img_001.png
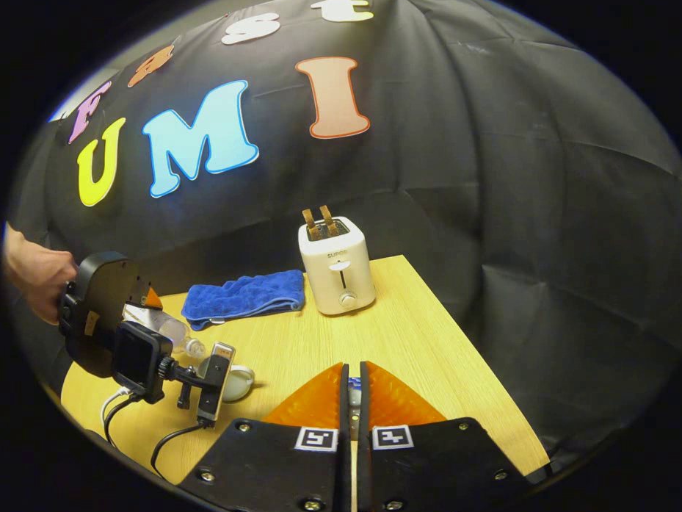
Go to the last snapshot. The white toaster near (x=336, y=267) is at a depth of 40.3 centimetres.
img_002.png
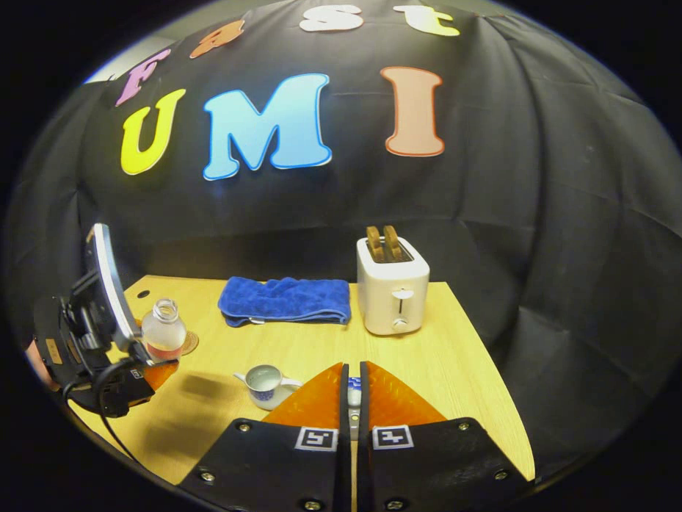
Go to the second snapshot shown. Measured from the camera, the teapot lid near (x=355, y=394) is 9.7 centimetres away.
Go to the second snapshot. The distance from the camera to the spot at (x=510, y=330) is 49.8 centimetres.
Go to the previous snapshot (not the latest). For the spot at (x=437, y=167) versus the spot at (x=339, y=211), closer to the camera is the spot at (x=437, y=167).
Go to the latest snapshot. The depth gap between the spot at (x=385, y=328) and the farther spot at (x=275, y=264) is 22.4 centimetres.
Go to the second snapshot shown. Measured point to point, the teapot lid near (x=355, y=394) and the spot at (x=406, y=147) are 58.9 centimetres apart.
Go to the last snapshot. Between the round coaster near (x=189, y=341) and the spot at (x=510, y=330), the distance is 82.6 centimetres.
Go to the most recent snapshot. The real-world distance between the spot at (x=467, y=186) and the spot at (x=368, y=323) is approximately 47.0 centimetres.
